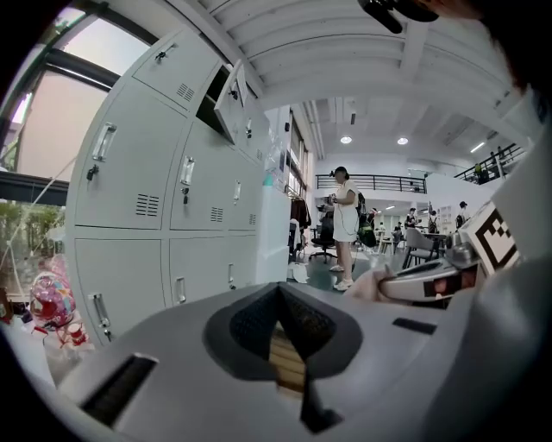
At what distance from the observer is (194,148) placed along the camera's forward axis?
40.2cm

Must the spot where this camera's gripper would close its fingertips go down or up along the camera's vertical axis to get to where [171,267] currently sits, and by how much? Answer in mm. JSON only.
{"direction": "down", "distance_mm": 103}

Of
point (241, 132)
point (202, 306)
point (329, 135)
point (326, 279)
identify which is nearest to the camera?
point (202, 306)

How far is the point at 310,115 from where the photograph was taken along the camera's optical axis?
3210mm

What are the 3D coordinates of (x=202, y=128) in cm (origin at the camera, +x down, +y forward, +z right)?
(-37.0, 41.1, -29.5)

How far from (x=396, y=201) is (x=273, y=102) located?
16.788 ft

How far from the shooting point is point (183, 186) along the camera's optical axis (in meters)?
0.387

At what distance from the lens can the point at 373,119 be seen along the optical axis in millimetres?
2891

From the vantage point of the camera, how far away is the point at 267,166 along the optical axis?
3.077 feet

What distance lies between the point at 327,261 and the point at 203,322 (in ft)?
9.674

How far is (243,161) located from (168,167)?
419mm

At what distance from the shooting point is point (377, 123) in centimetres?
298.1

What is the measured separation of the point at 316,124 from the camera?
11.627 ft

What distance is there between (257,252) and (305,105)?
4098mm

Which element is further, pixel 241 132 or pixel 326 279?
pixel 326 279

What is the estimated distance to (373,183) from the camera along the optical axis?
4034 millimetres

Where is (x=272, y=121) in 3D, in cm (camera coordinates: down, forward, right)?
(-147.1, 164.0, -5.2)

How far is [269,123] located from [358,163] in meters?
4.857

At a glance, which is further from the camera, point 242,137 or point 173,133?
point 242,137

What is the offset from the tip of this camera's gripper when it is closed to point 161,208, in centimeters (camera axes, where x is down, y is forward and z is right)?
(-9.3, 21.5, -36.3)

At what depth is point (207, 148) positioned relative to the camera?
1.490ft

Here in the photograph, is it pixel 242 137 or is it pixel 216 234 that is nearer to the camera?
pixel 216 234

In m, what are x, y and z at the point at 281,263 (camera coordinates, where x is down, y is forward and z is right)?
(0.395, 1.168, 0.047)

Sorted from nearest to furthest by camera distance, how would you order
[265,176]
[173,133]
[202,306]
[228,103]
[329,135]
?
[202,306] < [173,133] < [228,103] < [265,176] < [329,135]

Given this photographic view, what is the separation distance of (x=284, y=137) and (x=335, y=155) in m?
3.615

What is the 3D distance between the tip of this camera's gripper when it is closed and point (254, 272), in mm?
832

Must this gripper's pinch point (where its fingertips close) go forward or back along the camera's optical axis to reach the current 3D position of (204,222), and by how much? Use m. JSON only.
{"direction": "forward", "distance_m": 0.378}
